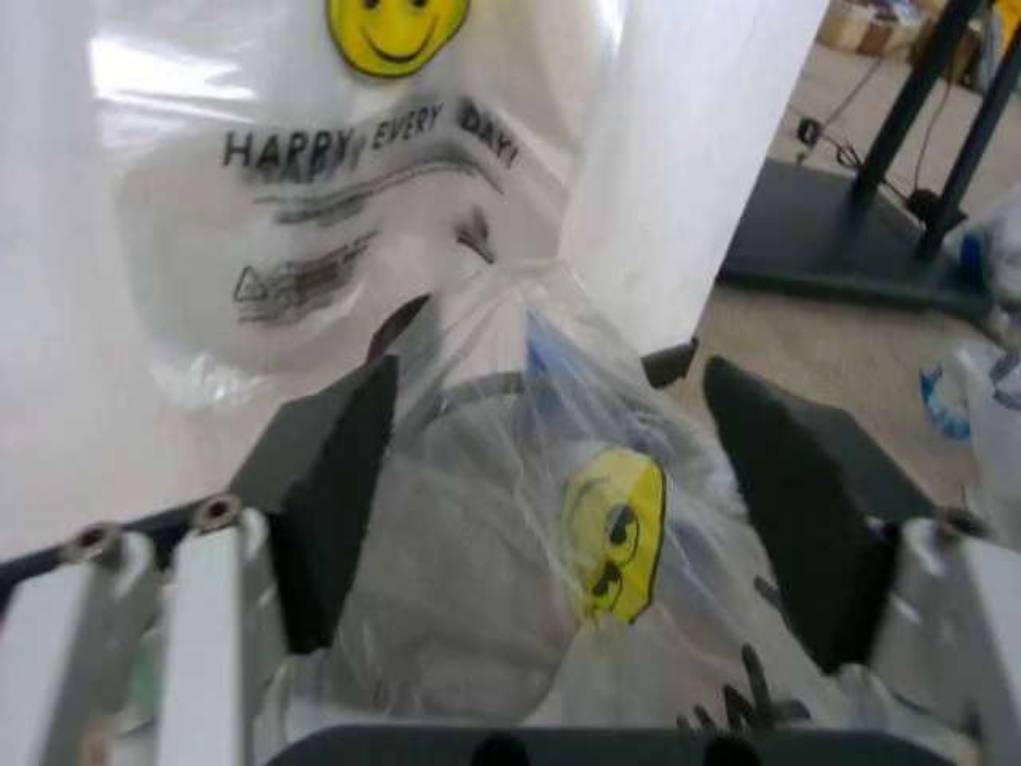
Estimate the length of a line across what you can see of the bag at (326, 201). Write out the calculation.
Physical span ≈ 25.2 cm
Edges: (115, 201), (565, 201)
Apparent span = 565 - 115 = 450 px
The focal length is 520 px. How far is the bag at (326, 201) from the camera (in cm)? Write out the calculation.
Depth = focal length · physical span / apparent span = 520 · 25.2 / 450 = 29.1 cm
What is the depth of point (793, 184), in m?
1.24
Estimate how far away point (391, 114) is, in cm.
32.2
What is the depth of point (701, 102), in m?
0.52
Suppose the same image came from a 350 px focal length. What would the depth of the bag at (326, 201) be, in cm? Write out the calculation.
Depth = focal length · physical span / apparent span = 350 · 25.2 / 450 = 19.6 cm
